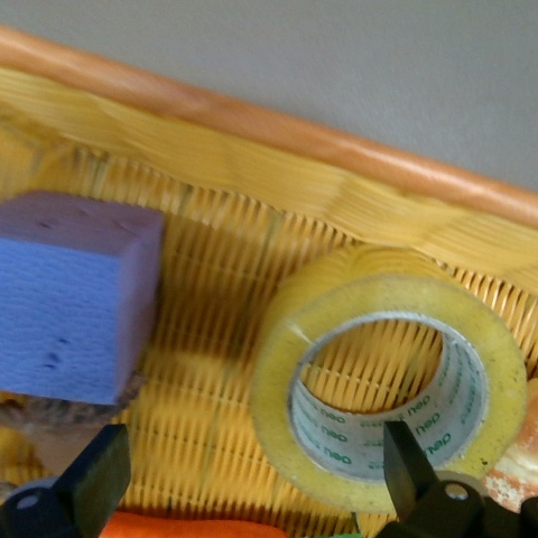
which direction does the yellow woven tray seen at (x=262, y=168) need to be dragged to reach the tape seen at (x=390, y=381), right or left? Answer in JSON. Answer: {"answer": "right"}
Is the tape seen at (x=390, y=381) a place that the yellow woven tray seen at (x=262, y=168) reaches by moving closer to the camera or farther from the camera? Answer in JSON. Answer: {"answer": "farther"}
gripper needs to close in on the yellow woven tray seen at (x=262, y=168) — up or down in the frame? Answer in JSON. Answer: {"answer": "up"}
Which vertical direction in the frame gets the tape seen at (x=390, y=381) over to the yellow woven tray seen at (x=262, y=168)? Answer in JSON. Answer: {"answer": "up"}
